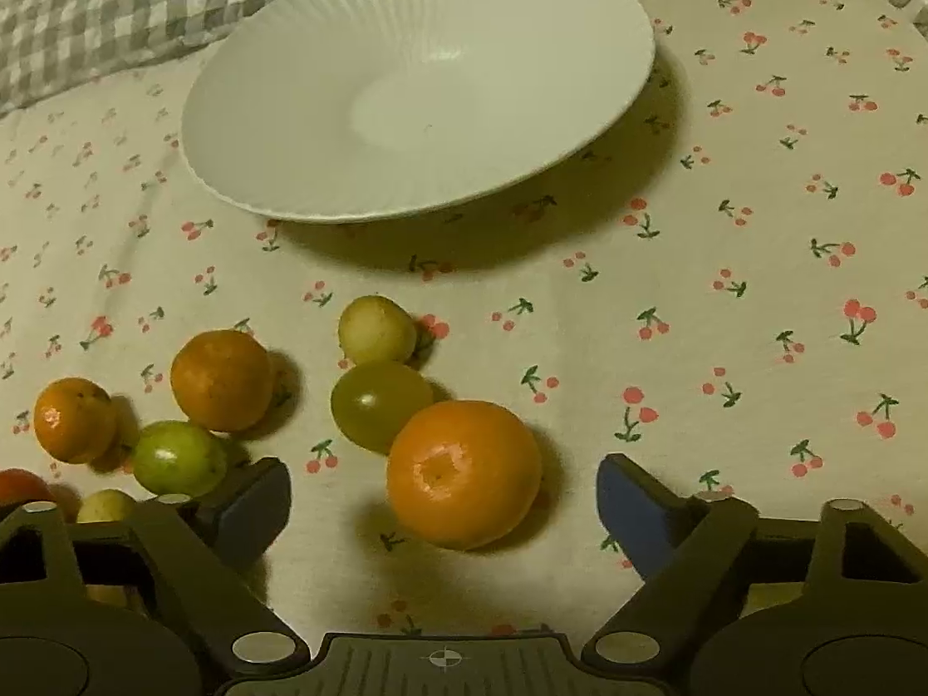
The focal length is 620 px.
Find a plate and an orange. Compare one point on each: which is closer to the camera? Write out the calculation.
Plate: pixel (420, 77), depth: about 29.4 cm
Orange: pixel (462, 464), depth: about 15.8 cm
Compare the depths: 15.8 < 29.4
Closer: orange
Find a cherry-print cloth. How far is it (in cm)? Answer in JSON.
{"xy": [785, 292], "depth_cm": 19.6}
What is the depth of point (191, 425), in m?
0.194
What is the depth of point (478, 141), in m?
0.253
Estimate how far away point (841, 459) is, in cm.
16.0
